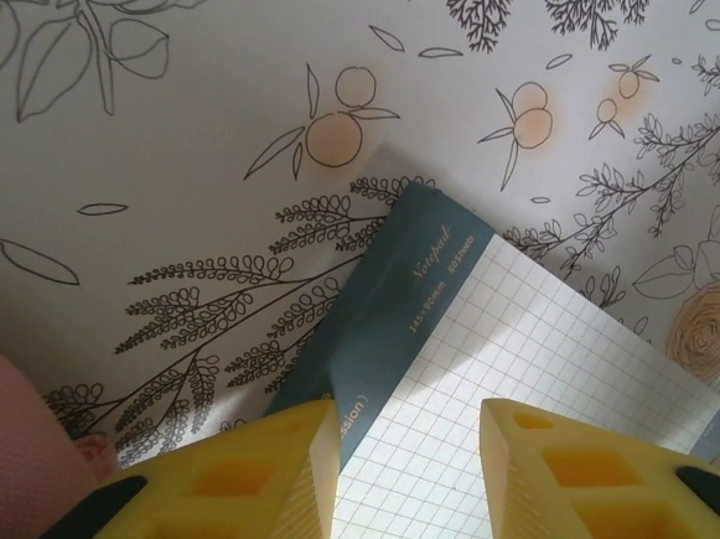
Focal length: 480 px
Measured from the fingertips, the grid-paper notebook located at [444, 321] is 2.1 cm away.
